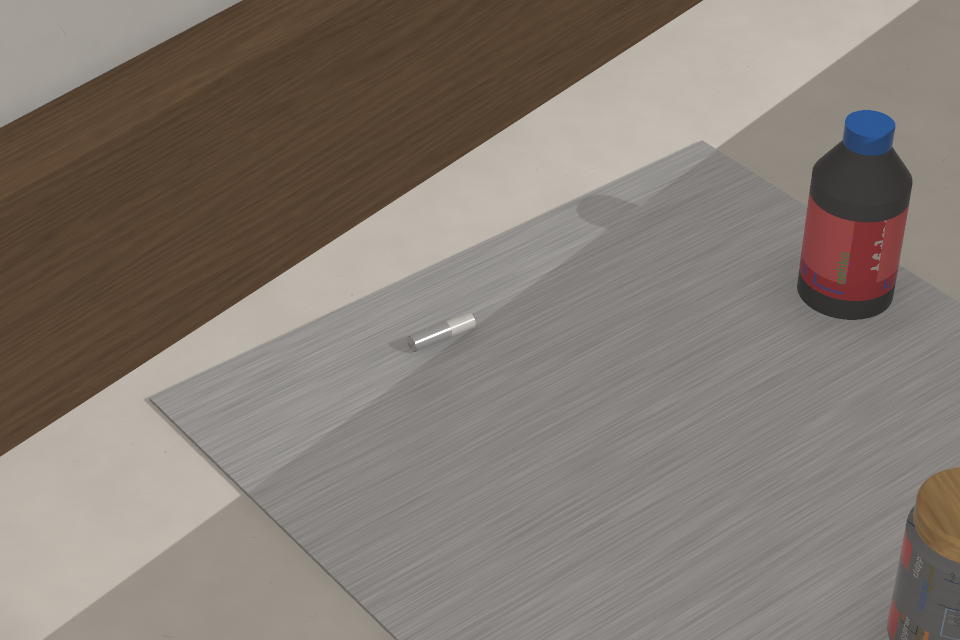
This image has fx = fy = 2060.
Compare the depth of point (807, 214) and point (939, 562); which is closer to the camera?
Options: point (807, 214) | point (939, 562)
point (939, 562)
Please tell me the depth of the bottle near (855, 221) as seen from the camera.
Options: 1.24 m | 2.68 m
1.24 m
In terms of distance to the camera, which is greater: point (820, 124) or point (63, 480)?
Options: point (820, 124) | point (63, 480)
point (820, 124)
What's the distance to the battery near (441, 332) from the camera position?
Options: 1.87 m | 1.26 m | 0.84 m | 0.57 m
1.26 m
Range to point (887, 168)?
Options: 0.78 m | 1.23 m
1.23 m
How far apart, point to point, are the bottle near (855, 221) and the battery near (441, 332)?
Options: 0.26 m | 0.38 m
0.26 m
